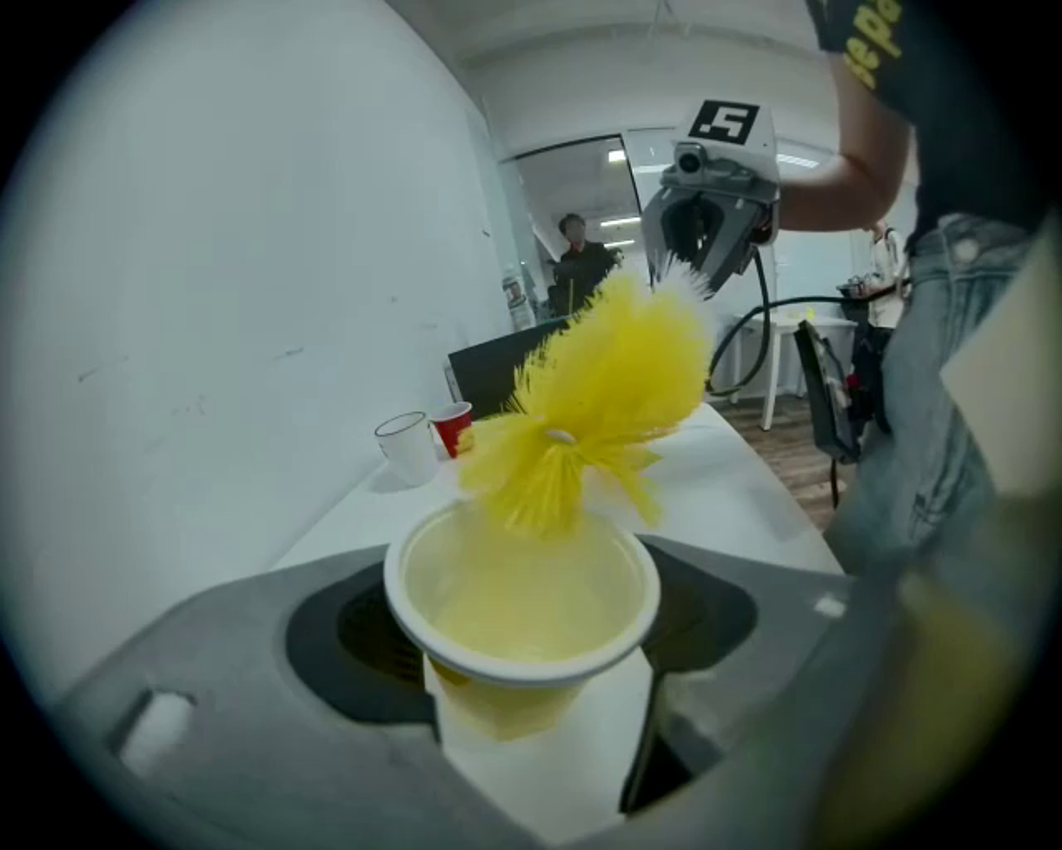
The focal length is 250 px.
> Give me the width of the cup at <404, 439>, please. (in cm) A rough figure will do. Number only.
7
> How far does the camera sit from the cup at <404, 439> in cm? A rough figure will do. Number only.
31
